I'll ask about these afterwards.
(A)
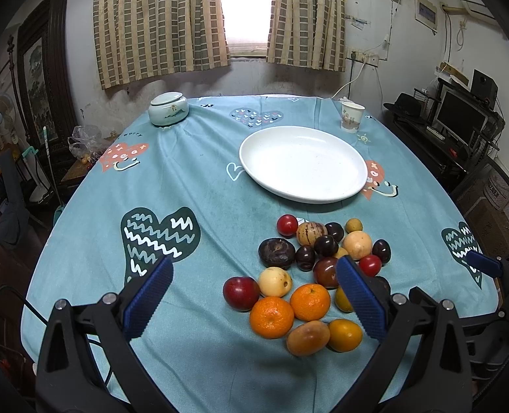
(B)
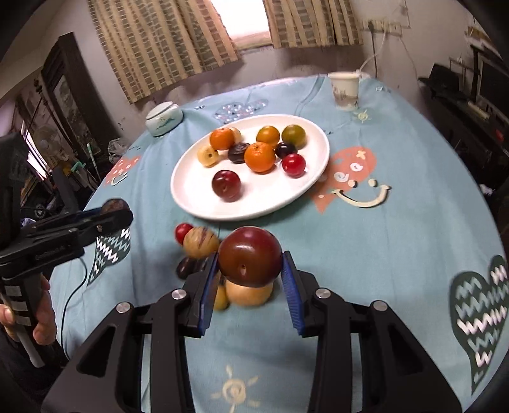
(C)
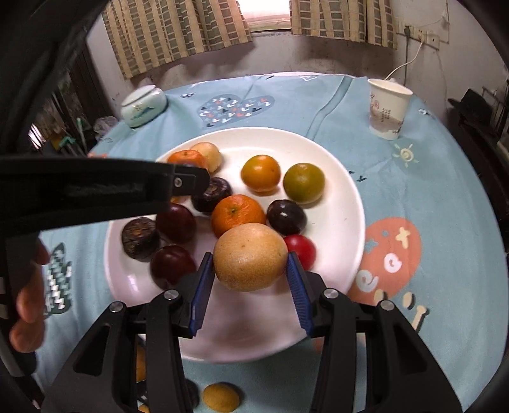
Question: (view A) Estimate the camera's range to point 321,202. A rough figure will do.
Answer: about 0.30 metres

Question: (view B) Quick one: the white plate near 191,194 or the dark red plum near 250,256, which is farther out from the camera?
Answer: the white plate

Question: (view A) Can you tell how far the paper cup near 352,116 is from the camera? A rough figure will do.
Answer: about 0.49 metres

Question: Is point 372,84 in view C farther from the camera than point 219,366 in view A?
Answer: yes

